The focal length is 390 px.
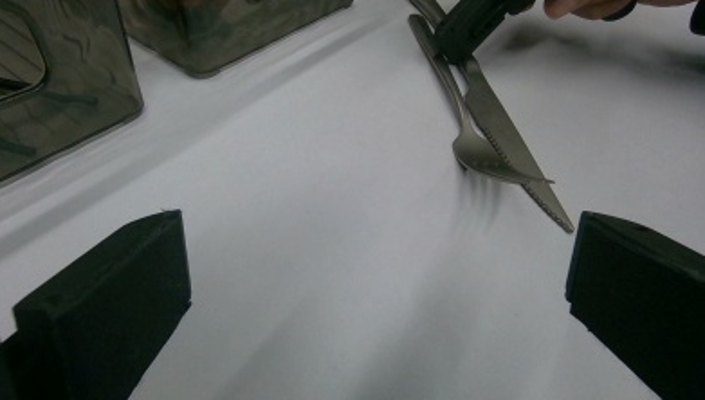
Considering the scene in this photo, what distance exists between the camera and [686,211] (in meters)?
0.204

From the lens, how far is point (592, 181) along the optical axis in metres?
0.206

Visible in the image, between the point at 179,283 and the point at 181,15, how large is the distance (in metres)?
0.153

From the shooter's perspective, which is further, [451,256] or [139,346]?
[451,256]

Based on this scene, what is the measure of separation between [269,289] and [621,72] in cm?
29.8

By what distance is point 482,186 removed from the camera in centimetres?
19.0

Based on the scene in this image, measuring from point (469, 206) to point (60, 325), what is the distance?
0.160 m

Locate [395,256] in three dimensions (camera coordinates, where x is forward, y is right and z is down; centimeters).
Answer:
(15.7, 1.7, 2.3)

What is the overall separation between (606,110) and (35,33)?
0.297 metres

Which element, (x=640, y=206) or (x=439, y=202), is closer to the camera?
(x=439, y=202)

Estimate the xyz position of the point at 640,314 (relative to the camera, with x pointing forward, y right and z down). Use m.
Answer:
(0.072, 0.053, 0.021)

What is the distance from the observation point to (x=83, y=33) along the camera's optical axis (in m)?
0.141

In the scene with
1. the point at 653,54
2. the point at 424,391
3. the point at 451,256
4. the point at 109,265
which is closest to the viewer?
the point at 109,265

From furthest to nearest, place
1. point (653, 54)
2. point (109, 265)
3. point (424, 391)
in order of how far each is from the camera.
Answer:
point (653, 54), point (424, 391), point (109, 265)

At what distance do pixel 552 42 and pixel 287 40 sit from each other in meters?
0.204

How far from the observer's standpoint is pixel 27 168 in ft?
0.496

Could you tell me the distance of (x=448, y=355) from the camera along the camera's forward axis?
13.5 centimetres

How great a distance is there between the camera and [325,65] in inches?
9.18

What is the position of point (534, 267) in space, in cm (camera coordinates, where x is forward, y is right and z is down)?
(16.5, 7.6, 2.8)

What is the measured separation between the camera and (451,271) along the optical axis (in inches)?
6.19

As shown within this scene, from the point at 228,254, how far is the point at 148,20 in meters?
0.138

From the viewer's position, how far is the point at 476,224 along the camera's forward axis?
17.5 centimetres
